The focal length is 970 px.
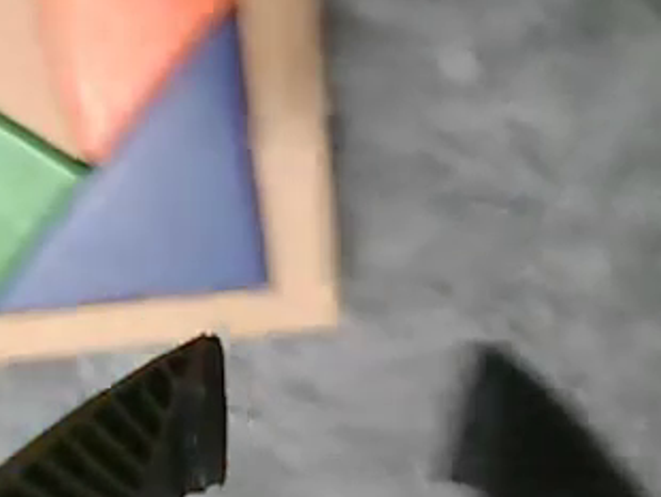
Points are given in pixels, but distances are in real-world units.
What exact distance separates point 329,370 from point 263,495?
3.7 cm

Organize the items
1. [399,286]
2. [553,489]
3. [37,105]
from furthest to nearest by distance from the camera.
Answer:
[399,286], [37,105], [553,489]

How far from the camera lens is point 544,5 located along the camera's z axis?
0.478 feet

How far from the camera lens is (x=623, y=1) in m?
0.15

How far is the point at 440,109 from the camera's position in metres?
0.15

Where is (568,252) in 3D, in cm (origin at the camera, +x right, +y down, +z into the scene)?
(4.1, 0.1, 17.2)

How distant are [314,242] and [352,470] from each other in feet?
0.20

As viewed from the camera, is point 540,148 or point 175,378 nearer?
point 175,378

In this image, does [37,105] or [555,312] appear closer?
[37,105]

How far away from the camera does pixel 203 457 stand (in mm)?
114

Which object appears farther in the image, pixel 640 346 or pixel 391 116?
pixel 640 346

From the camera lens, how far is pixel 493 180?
0.536 ft

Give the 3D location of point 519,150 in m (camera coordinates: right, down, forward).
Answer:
(0.031, -0.016, 0.160)

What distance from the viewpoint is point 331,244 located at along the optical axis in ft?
0.54

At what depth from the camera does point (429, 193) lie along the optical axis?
16.4cm

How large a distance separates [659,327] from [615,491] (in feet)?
0.29

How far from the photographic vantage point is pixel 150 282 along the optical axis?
0.17 metres

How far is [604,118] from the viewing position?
0.516 ft

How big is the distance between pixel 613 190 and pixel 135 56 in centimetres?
8.2

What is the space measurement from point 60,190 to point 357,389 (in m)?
0.07

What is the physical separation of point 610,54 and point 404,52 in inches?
1.24

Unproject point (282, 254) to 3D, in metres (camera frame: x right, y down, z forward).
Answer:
(-0.008, 0.001, 0.163)

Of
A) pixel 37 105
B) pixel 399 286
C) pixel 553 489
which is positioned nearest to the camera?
pixel 553 489
